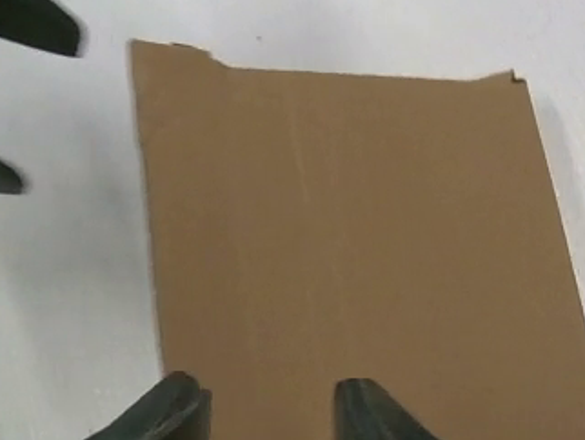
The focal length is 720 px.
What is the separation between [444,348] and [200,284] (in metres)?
0.097

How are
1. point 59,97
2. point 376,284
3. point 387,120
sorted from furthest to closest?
point 59,97 → point 387,120 → point 376,284

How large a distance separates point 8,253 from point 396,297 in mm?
243

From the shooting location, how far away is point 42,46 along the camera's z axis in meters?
0.275

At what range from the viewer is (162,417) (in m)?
0.109

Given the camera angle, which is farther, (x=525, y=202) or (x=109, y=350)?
(x=109, y=350)

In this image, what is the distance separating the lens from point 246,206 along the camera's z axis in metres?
0.231

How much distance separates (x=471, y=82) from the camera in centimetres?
30.1

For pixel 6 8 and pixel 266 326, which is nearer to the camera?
pixel 266 326

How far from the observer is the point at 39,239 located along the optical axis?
1.284 ft

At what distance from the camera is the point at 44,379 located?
366mm

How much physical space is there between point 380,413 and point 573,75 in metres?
0.252

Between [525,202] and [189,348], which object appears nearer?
[189,348]

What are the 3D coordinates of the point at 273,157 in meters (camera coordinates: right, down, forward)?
(-0.007, -0.021, 0.245)

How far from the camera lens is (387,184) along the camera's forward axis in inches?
10.61

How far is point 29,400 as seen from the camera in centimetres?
36.6

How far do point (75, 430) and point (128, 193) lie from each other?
0.412ft

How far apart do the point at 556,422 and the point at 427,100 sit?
0.437 feet

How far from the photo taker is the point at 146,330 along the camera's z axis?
1.162 ft

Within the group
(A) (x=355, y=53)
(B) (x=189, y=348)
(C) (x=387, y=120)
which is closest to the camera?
(B) (x=189, y=348)

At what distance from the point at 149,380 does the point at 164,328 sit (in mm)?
159

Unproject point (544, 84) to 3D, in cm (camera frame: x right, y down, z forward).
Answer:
(11.0, -5.9, 32.2)

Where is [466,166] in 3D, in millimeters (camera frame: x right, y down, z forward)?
(68, -20, 286)
